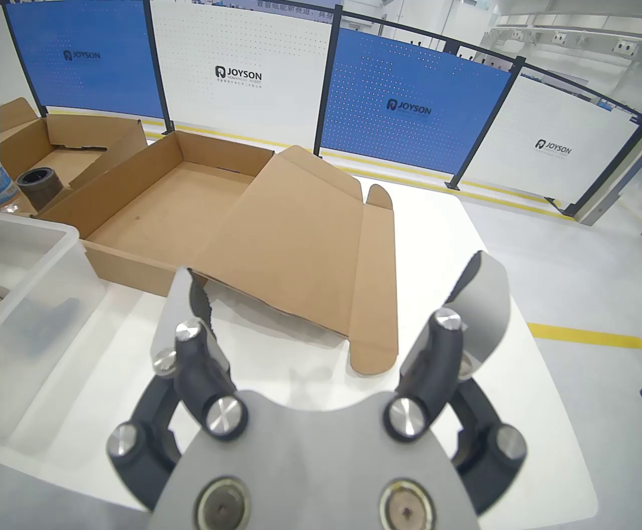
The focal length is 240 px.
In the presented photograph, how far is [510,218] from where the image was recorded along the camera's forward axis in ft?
7.20

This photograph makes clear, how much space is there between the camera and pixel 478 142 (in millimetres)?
2183

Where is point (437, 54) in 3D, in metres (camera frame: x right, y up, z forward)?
(0.908, 1.558, 1.770)

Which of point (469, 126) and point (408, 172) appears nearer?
point (469, 126)

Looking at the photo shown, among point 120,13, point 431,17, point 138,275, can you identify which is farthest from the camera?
point 431,17

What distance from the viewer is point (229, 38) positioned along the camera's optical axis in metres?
1.81

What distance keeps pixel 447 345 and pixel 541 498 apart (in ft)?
1.05

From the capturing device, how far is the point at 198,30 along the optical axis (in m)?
1.78

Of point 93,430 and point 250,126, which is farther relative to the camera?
point 250,126

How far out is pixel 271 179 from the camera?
1.340 ft

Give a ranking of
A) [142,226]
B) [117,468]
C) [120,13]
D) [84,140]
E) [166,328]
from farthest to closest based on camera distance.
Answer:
[120,13], [84,140], [142,226], [166,328], [117,468]

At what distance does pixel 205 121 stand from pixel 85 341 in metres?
2.62

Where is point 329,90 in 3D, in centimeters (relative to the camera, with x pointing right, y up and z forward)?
(7.4, 141.5, 202.2)

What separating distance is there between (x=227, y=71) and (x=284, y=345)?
2500 mm

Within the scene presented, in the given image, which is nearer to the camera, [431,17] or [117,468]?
[117,468]

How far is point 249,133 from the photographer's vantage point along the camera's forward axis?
7.684 feet

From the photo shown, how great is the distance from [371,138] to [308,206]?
2199 mm

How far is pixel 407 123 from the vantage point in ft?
7.05

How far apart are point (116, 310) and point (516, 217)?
2915mm

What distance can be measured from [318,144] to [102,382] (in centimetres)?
245.6

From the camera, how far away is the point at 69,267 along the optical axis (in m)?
0.22

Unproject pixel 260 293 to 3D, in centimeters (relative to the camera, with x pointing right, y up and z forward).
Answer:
(-6.6, -4.2, 26.5)

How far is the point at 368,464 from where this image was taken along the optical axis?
2.02 inches
